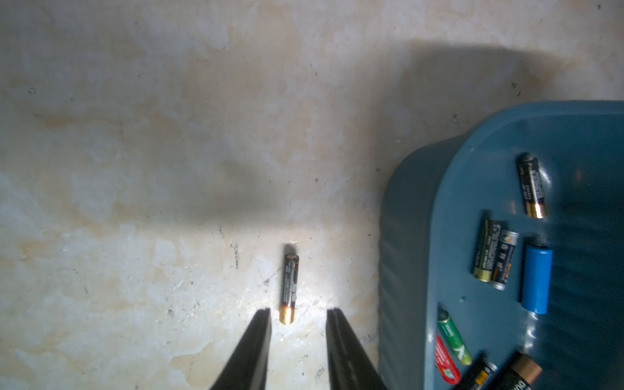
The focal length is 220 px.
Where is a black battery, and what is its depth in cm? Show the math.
Pixel: (290, 287)
Edge pixels: (286, 324), (292, 252)
Apparent size = sqrt((292 - 286)**2 + (324 - 252)**2) = 72 px
True size ~ 4.5 cm
Depth = focal length * true size / apparent size = 220 * 4.5 / 72 = 13.8 cm
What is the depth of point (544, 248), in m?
0.17
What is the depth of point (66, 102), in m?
0.12
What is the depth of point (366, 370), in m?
0.07
